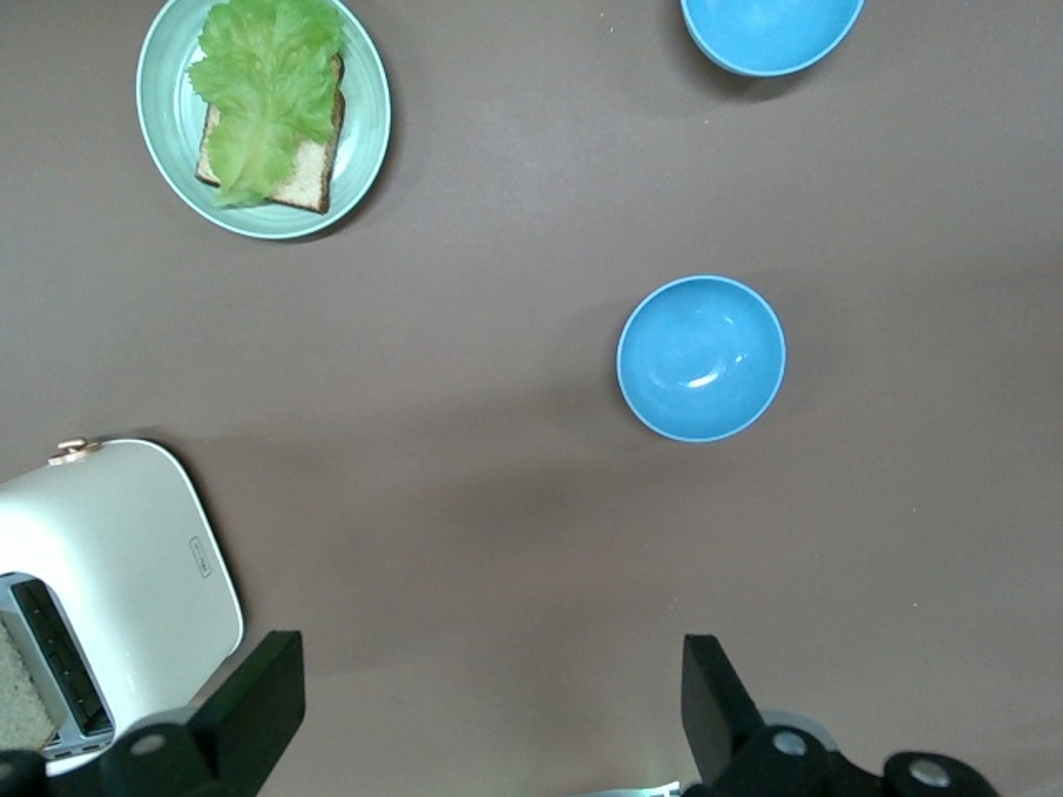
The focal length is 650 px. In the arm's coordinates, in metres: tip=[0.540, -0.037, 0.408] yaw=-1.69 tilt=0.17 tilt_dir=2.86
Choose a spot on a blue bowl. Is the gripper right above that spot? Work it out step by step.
Blue bowl: pixel (703, 344)
Spot straight below the gripper: (537, 358)
Error right in the image ≈ 0.142 m
Error up in the image ≈ 0.012 m
Image right, in the arm's axes = (cos(yaw), sin(yaw)) = (cos(-1.69), sin(-1.69)) = (-0.119, -0.993)
Image up, in the arm's axes = (-sin(yaw), cos(yaw)) = (0.993, -0.119)
Move = error right * image right + error up * image up = 0.142 * (-0.119, -0.993) + 0.012 * (0.993, -0.119) = (-0.005, -0.142) m
Goal = tip + move = (0.540, -0.037) + (-0.005, -0.142) = (0.535, -0.179) m
Distance to move = sqrt((-0.005)^2 + (-0.142)^2) = 0.142 m
Lined up (within 0.02 m)? 0.142 >= 0.02, so no
